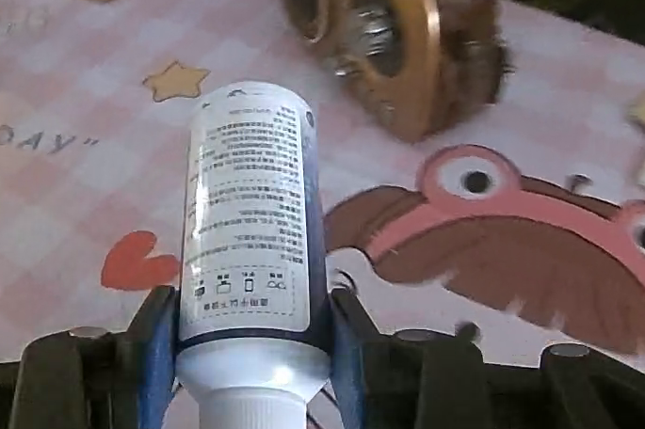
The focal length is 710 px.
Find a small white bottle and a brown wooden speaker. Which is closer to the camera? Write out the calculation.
Small white bottle: pixel (250, 363), depth ≈ 12.0 cm
Brown wooden speaker: pixel (392, 2), depth ≈ 29.4 cm
Compare the depths: 12.0 < 29.4
Closer: small white bottle
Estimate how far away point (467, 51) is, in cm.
29.1
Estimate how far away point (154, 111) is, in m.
0.367
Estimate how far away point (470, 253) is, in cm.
28.1
